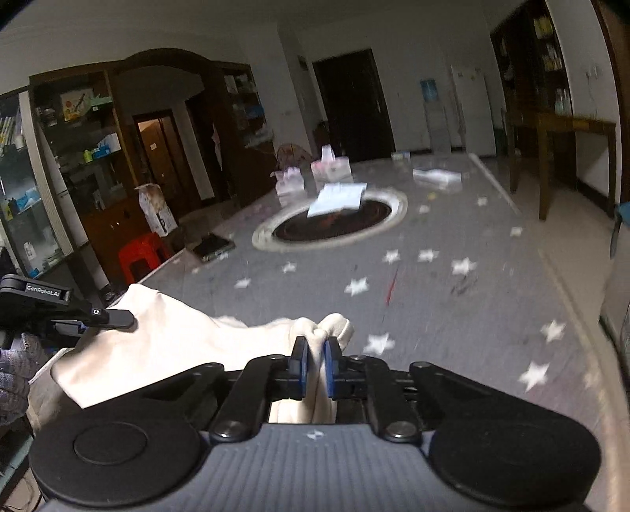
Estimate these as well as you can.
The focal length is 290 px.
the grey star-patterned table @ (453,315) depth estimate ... 0.24 m
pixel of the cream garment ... (177,347)
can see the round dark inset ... yes
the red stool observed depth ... 1.83 m
